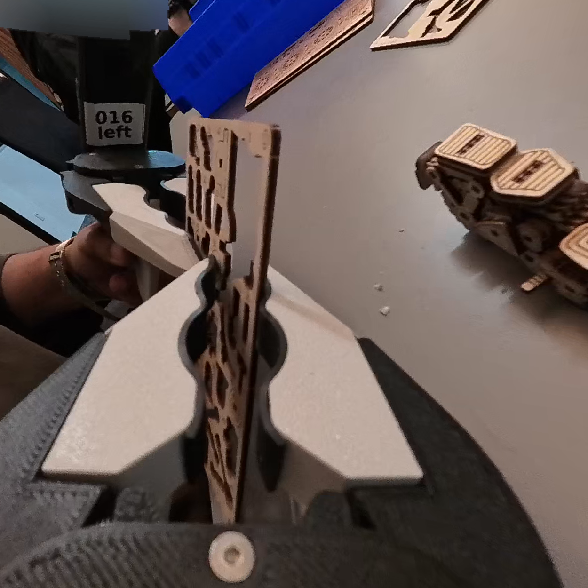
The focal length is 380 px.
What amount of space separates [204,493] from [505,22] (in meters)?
0.330

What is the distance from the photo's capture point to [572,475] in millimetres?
121

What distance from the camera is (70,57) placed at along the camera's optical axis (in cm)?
89.9

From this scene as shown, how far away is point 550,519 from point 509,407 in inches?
1.28

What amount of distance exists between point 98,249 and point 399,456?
23.0 cm

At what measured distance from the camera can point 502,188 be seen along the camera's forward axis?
13.5 centimetres

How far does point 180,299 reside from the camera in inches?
4.07

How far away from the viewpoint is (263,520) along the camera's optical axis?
0.162 meters

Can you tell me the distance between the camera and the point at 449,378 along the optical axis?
0.155 meters

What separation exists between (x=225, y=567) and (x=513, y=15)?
0.328m

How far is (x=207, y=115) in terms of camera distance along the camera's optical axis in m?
0.570

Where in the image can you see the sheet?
(226, 381)

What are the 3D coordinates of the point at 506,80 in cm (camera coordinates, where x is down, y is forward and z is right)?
(-11.7, 23.0, 11.3)

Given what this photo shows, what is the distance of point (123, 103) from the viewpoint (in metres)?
0.231

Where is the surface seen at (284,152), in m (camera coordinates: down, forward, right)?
(-0.129, 0.349, -0.012)
